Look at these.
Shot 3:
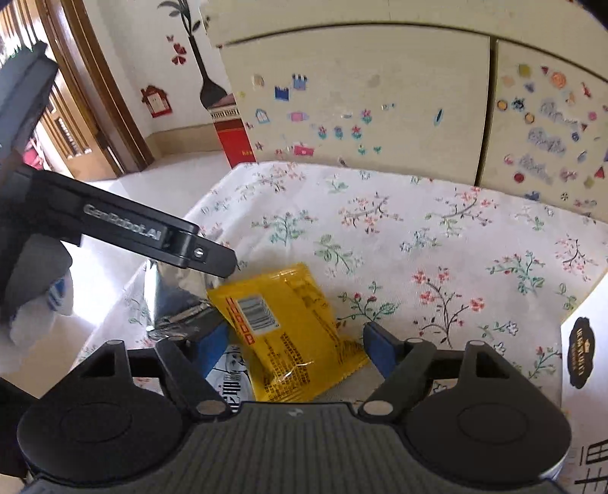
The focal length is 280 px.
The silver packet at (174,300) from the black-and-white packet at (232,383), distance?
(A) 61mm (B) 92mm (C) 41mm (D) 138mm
A

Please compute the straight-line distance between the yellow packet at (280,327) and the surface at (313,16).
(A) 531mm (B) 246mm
B

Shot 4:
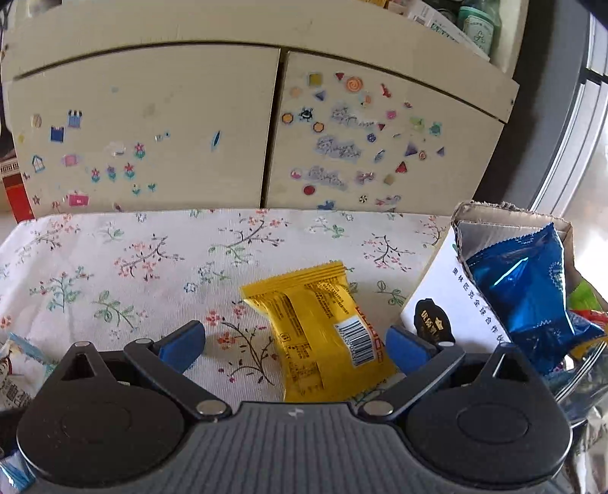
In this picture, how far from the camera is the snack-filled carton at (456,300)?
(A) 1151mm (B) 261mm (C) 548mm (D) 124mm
D

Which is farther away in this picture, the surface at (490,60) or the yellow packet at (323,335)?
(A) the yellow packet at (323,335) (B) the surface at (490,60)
B

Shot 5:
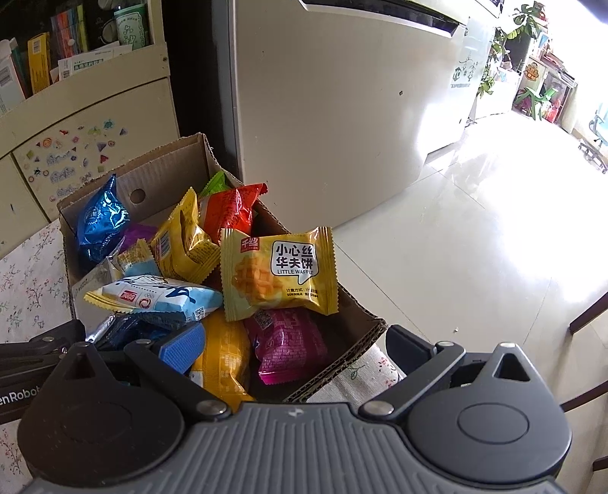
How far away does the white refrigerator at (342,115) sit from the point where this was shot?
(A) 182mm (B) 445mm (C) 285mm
B

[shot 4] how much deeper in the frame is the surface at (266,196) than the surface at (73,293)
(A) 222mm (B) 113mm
B

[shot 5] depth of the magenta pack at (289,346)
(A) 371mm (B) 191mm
B

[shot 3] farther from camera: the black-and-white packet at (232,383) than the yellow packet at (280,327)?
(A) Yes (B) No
A

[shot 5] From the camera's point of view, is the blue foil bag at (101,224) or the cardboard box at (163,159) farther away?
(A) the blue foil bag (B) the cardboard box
B

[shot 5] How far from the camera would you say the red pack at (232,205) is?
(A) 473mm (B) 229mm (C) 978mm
B

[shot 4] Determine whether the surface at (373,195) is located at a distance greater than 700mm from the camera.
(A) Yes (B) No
B

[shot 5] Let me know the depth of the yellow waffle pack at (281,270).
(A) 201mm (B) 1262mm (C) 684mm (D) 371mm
A

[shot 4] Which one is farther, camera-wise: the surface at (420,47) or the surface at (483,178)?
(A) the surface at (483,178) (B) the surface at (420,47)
A

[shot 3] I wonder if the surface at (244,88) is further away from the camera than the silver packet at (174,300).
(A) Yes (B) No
A

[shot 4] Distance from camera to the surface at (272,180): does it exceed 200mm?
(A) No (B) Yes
B

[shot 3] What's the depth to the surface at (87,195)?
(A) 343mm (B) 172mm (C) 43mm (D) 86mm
D

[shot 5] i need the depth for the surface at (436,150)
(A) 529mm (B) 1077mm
B

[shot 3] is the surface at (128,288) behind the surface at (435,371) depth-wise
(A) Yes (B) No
A

